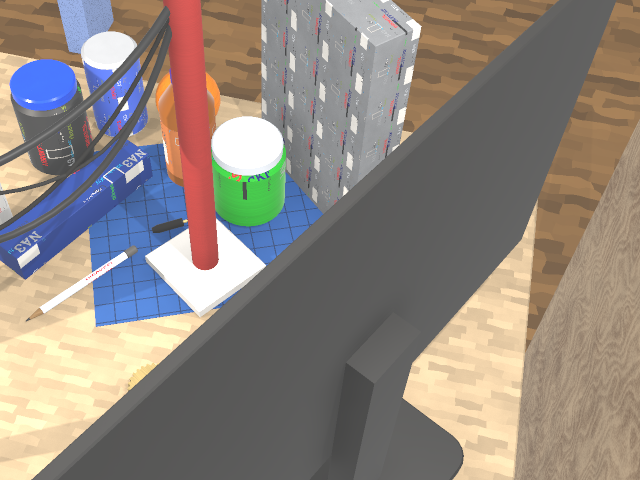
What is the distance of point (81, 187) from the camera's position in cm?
74.0

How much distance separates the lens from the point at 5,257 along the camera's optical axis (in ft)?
3.104

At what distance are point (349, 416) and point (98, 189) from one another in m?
0.475

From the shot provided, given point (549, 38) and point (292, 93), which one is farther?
point (292, 93)

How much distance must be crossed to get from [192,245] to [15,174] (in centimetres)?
27.4

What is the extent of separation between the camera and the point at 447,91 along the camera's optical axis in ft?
7.794

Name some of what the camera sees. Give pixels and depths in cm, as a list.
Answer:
- pencil (84, 282): 94.7 cm
- can (100, 67): 99.5 cm

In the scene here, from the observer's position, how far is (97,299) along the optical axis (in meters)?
0.944

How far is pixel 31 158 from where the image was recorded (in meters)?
1.035

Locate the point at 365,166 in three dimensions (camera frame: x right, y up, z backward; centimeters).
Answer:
(4.8, 7.8, -90.8)

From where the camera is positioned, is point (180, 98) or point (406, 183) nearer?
point (406, 183)

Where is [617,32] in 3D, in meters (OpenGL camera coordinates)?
(0.889, 0.620, -2.570)

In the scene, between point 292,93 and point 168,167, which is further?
point 168,167

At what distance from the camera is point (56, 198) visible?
973 mm

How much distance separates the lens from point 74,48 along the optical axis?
237.3cm

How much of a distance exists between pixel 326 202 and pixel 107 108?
0.960 ft

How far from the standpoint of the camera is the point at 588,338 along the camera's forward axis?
3.505 ft

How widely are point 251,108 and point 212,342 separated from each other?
0.773 meters
